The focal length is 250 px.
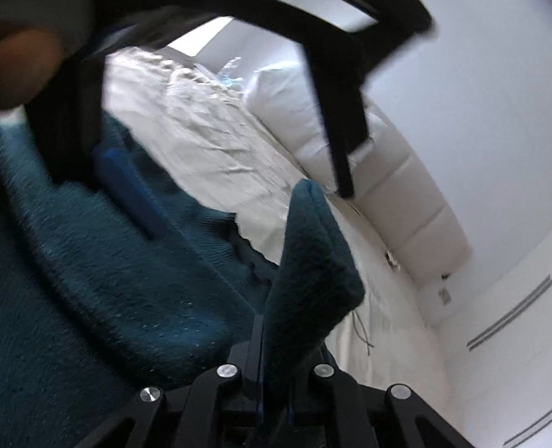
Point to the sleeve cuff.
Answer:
(309, 276)

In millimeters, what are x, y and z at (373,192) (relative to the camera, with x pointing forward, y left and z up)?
(1857, -752, 256)

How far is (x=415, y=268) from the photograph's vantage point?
212.1 centimetres

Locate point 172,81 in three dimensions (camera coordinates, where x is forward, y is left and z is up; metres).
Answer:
(0.539, 0.261, 0.380)

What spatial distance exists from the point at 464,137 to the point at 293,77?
5.688ft

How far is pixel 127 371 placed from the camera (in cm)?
9.1

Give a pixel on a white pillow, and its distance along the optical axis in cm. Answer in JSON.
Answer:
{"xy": [292, 95], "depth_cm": 105.6}

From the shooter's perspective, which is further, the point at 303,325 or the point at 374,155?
the point at 374,155

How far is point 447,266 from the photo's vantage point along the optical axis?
2.095 meters

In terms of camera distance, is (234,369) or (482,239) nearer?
(234,369)

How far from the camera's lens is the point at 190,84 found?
645 mm

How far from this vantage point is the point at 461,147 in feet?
5.688

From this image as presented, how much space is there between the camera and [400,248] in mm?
2032

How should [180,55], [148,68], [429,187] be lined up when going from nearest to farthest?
1. [148,68]
2. [180,55]
3. [429,187]

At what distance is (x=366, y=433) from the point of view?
42 mm

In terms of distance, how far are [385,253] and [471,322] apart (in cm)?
127.3

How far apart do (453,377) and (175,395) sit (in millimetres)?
2337

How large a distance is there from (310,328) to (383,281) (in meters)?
1.052

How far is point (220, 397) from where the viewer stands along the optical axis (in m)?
0.060

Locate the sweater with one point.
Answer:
[66,301]
